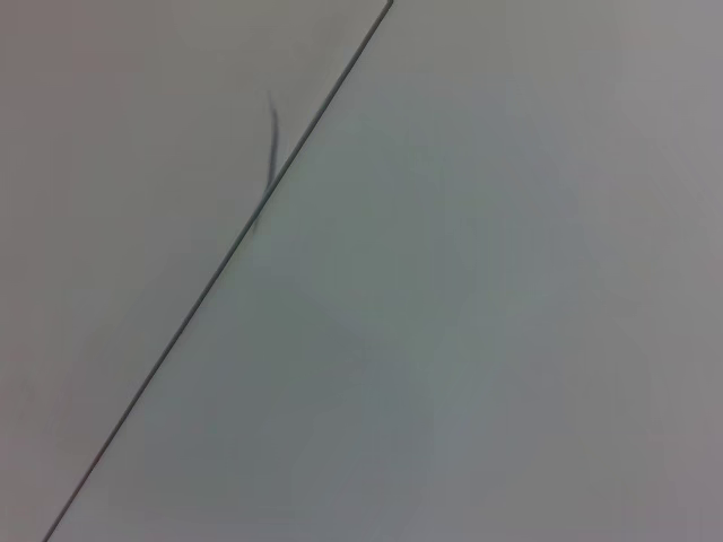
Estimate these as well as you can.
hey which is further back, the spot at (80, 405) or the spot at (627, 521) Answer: the spot at (80, 405)
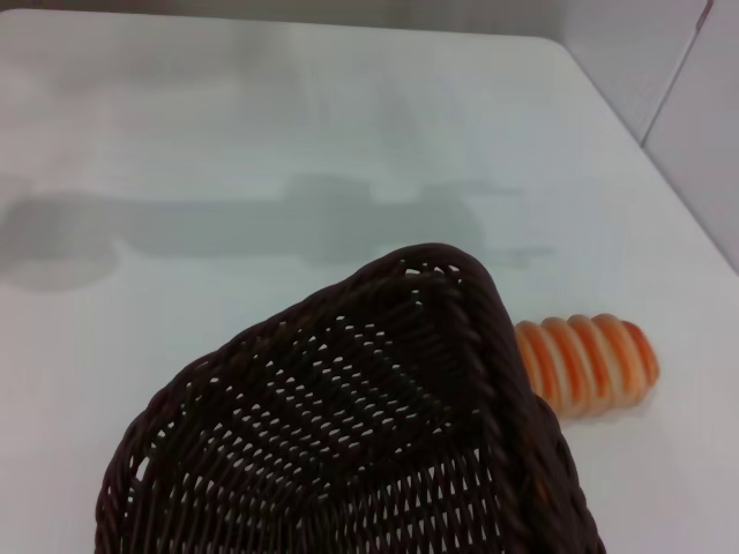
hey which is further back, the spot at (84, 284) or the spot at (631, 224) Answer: the spot at (631, 224)
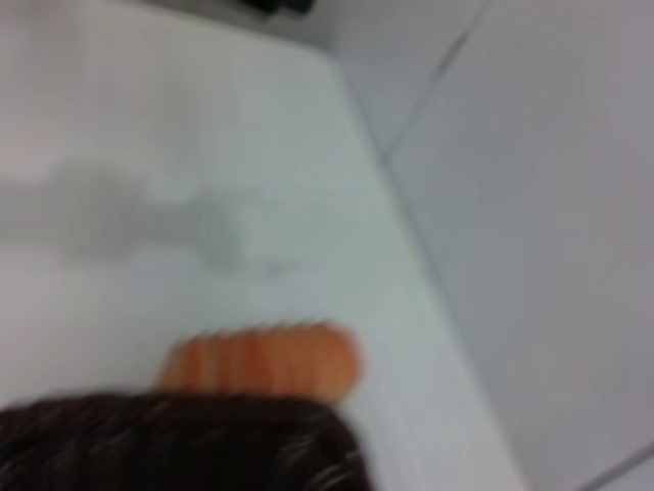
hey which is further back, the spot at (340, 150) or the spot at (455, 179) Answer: the spot at (340, 150)
